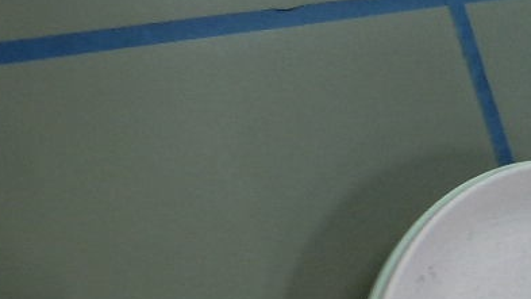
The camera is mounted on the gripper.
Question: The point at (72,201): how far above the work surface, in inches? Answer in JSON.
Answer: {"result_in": 0.0}

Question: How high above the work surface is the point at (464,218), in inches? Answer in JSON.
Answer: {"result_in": 1.0}

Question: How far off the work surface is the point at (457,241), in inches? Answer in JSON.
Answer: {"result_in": 0.8}

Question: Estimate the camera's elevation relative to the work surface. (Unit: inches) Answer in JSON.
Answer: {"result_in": 10.5}

